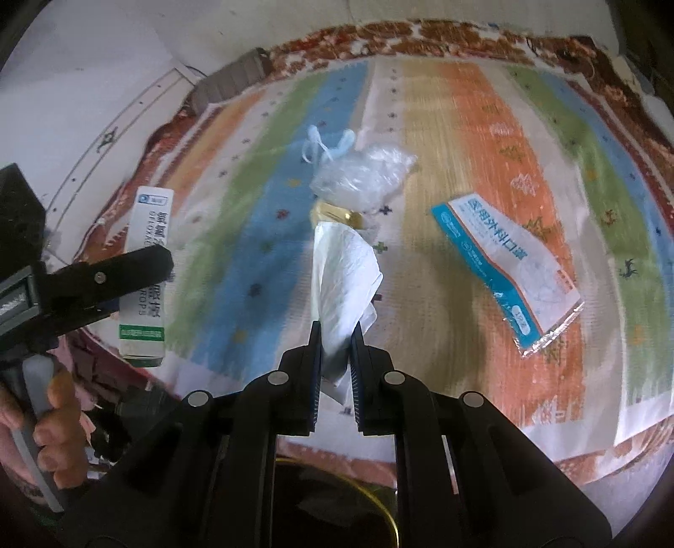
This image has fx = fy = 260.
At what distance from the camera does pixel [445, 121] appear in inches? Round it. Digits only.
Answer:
14
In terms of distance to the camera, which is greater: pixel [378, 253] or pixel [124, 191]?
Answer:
pixel [124, 191]
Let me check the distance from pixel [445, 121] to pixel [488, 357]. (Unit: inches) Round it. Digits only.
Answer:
15
